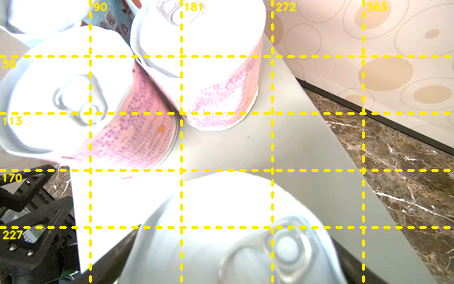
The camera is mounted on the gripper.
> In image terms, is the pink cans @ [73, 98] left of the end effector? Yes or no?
Yes.
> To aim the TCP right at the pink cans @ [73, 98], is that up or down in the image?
up
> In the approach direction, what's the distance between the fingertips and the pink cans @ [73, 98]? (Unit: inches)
0.8
